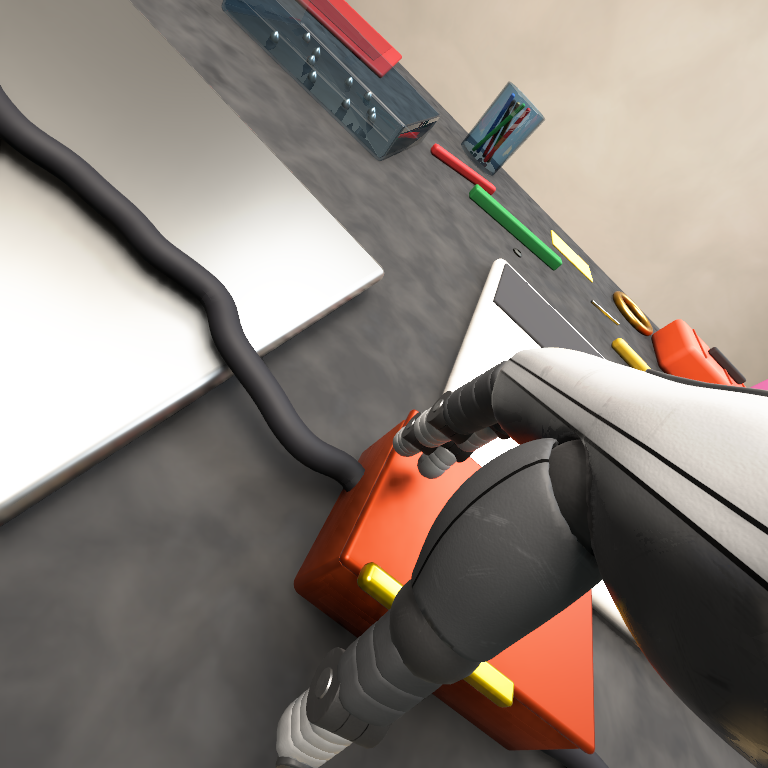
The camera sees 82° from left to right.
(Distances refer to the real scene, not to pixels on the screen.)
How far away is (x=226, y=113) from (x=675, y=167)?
6.831ft

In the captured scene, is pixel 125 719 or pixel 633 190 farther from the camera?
pixel 633 190

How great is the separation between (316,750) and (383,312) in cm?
32.1

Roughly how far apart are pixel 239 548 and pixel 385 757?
0.367 feet

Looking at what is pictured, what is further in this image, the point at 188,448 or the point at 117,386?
the point at 188,448

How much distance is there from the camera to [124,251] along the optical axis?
229 mm

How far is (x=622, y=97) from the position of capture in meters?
1.740

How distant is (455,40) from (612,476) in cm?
227.4

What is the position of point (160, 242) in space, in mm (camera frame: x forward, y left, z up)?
(223, 114, 72)

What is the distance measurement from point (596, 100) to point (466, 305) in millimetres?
1818

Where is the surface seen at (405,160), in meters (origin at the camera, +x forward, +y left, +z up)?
(0.661, -0.033, 0.338)

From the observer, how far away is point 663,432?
0.066 meters

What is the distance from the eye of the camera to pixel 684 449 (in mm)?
62

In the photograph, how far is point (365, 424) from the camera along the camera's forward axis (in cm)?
29.9

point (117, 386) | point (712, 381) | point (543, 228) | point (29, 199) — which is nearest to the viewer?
point (117, 386)

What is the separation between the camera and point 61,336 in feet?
0.617

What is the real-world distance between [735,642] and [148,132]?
36.6 centimetres

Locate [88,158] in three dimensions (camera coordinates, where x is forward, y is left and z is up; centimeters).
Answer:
(24.8, 16.8, 12.8)

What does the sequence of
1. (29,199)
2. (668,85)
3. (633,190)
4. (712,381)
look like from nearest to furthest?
(29,199) → (712,381) → (668,85) → (633,190)

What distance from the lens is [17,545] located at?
0.158m

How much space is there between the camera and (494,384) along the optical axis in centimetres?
12.8

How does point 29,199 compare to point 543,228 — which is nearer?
point 29,199

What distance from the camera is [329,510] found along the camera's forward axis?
24.5cm
